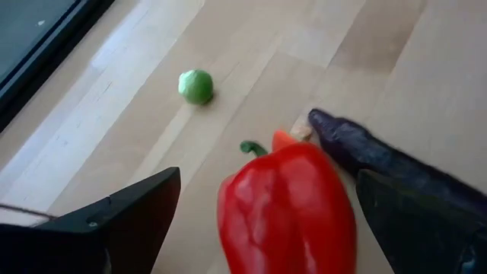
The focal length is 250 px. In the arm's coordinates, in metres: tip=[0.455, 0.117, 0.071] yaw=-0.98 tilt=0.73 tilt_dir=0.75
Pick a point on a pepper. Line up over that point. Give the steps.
Pepper: at (289, 209)
Going straight down, the gripper lands at: (269, 186)
Error right in the image ≈ 0.009 m
Error up in the image ≈ -0.011 m
Image right, in the arm's axes = (cos(yaw), sin(yaw)) = (cos(-0.98), sin(-0.98)) = (0.557, -0.830)
Image up, in the arm's axes = (-sin(yaw), cos(yaw)) = (0.830, 0.557)
Move = error right × image right + error up × image up = 0.009 × (0.557, -0.830) + (-0.011) × (0.830, 0.557) = (-0.004, -0.014) m
Target = tip + move = (0.455, 0.117) + (-0.004, -0.014) = (0.451, 0.103) m
Distance to move = √((-0.004)² + (-0.014)²) = 0.015 m
Lined up to begin with (within 0.02 m)? 0.015 < 0.02, so yes
